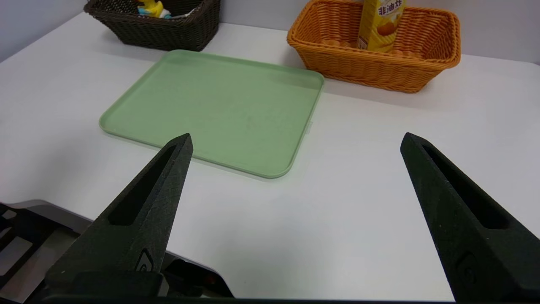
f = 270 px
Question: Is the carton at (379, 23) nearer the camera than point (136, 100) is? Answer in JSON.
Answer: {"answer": true}

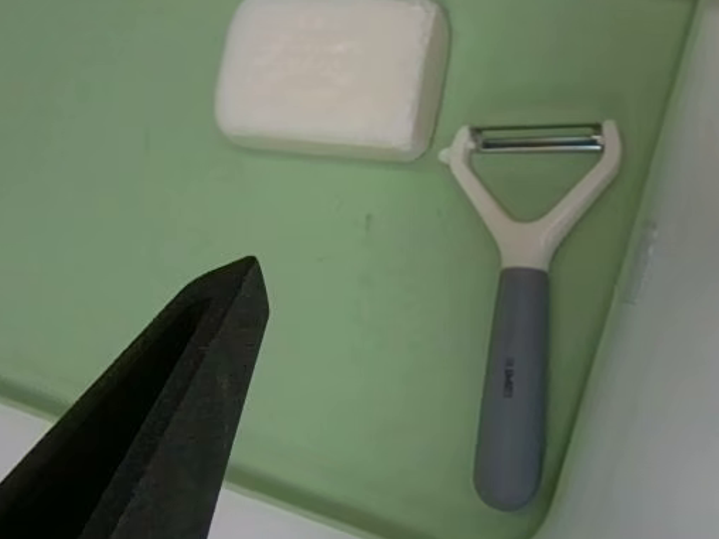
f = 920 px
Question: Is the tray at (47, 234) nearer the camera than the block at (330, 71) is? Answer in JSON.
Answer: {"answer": false}

